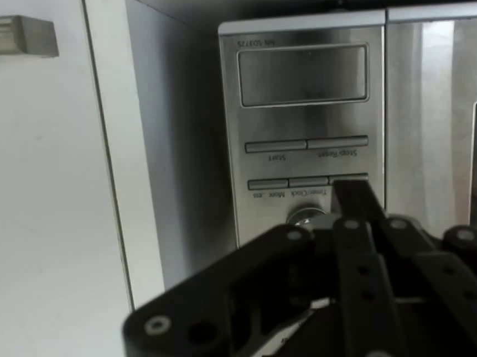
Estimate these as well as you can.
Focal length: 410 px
foreground pick, the cabinet handle vs the panel:
The cabinet handle.
object width the panel:
0.085 metres.
the cabinet handle @ (20,36) to the panel @ (305,122) dist:
0.136 metres.
the Start button depth value:
0.222 metres.
